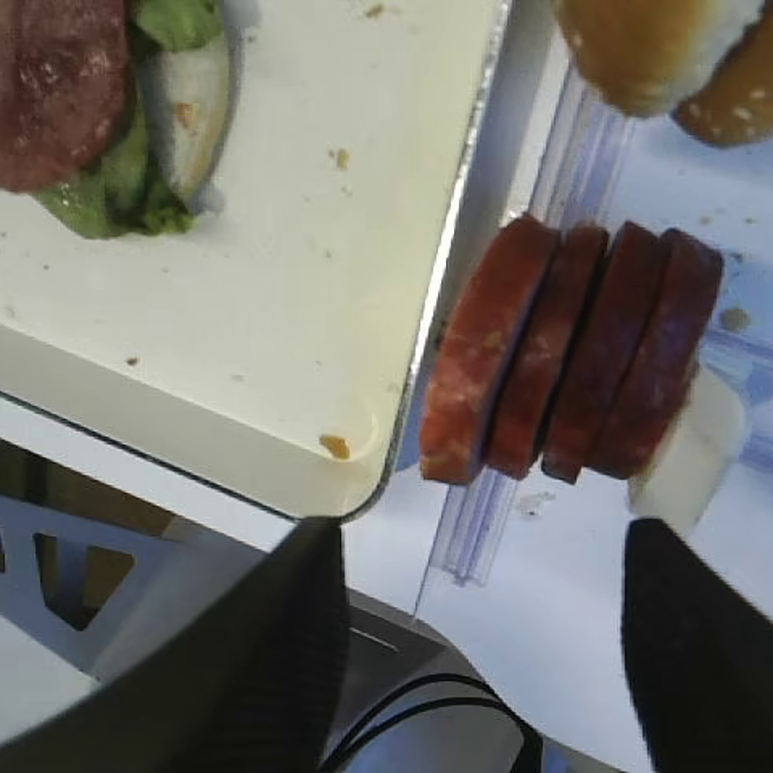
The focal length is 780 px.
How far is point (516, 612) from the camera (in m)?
0.262
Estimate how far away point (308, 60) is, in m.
0.220
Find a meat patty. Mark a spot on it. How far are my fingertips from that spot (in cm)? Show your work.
Where the fingertips would meet: pixel (484, 579), depth ≈ 11.9 cm
Meat patty: pixel (490, 314), depth ≈ 15.6 cm
Ahead = object depth - fingertip depth = 15.6 - 11.9 = 3.7 cm
Right of the fingertips ≈ 0.1 cm
Down from the fingertips ≈ -4.2 cm
Distance = sqrt(ahead^2 + right^2 + down^2) = sqrt(3.7^2 + 0.1^2 + (-4.2)^2) = 5.6 cm
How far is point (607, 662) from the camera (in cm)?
25.8
